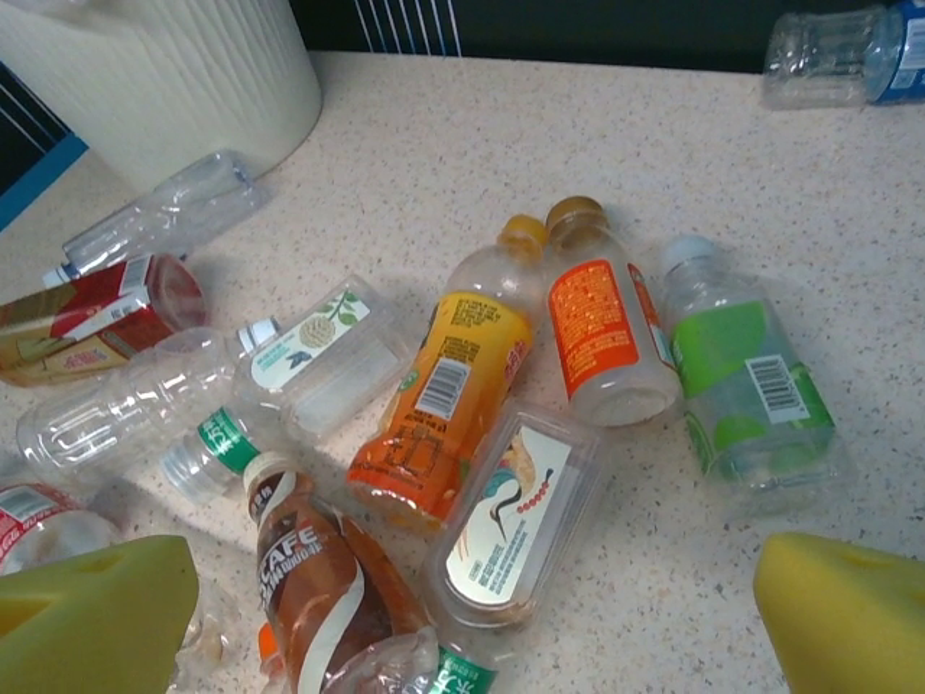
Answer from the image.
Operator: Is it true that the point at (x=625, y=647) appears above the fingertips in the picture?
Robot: No.
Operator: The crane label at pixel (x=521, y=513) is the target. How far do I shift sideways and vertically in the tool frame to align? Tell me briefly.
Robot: Shift 23 millimeters to the right and 101 millimeters down.
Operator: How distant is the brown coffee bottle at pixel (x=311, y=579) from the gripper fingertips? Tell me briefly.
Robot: I'd put it at 166 millimeters.
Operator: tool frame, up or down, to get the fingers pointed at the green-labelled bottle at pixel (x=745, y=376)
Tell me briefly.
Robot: It's down in the gripper's frame.
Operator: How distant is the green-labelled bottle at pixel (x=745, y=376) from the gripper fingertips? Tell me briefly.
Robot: I'd put it at 217 millimeters.
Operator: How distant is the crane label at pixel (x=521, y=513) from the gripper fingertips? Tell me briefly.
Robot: I'd put it at 161 millimeters.
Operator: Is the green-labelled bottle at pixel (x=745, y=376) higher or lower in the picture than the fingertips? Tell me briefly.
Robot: The green-labelled bottle at pixel (x=745, y=376) is higher in the picture.
